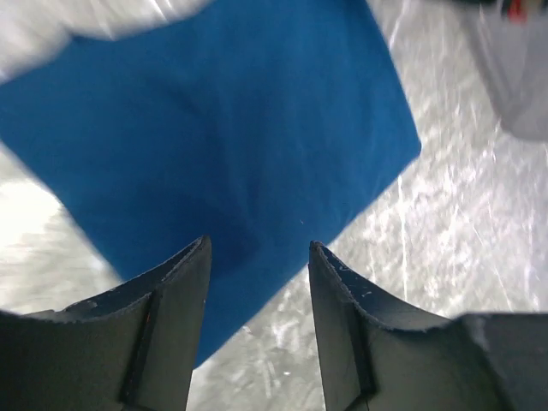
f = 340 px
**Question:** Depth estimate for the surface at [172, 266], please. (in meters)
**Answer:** 0.107 m.

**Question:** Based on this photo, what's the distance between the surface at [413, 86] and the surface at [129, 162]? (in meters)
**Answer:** 0.263 m.

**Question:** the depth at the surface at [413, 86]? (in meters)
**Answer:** 0.316 m.

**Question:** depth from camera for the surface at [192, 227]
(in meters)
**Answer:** 0.214 m.

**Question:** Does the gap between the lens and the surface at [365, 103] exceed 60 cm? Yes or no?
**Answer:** No.

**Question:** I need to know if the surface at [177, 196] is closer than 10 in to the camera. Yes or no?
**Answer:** Yes.

